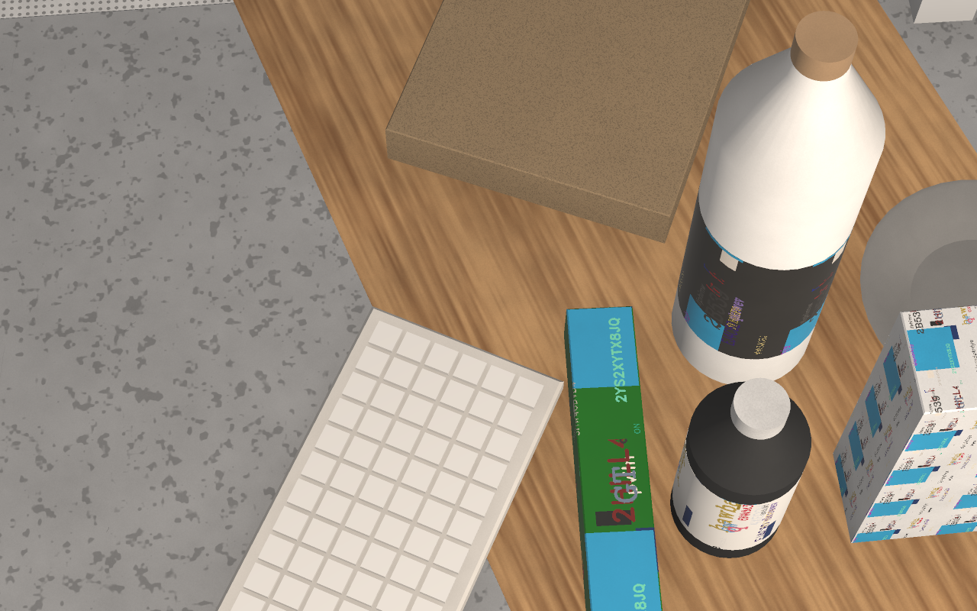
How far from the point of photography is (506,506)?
1067 mm

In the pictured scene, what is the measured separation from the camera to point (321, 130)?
3.933 feet

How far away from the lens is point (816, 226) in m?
0.94

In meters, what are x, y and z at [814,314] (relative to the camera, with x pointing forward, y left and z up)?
(1.056, -0.191, -0.005)

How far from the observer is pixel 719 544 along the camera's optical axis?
3.440 ft

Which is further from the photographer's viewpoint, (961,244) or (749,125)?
(961,244)

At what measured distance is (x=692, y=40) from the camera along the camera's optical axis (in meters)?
1.19

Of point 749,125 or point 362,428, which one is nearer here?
point 749,125

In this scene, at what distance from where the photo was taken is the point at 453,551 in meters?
1.05

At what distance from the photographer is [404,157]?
1181 millimetres

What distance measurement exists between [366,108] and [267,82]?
0.233ft

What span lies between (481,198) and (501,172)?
30 millimetres

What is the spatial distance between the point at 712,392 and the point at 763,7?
363 millimetres

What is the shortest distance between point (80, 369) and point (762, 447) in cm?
43.3

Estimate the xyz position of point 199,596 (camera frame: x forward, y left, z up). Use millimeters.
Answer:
(1055, 170, -171)

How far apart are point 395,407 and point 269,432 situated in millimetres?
80

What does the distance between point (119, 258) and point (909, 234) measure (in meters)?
0.51

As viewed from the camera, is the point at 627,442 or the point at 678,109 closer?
the point at 627,442

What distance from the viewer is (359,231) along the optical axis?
45.86 inches

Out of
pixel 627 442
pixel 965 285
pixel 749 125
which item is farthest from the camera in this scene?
pixel 965 285

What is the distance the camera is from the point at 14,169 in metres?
1.18

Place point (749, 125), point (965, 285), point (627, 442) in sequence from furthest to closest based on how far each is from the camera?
point (965, 285)
point (627, 442)
point (749, 125)

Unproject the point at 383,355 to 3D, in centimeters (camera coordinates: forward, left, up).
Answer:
(110.6, 6.5, -3.1)
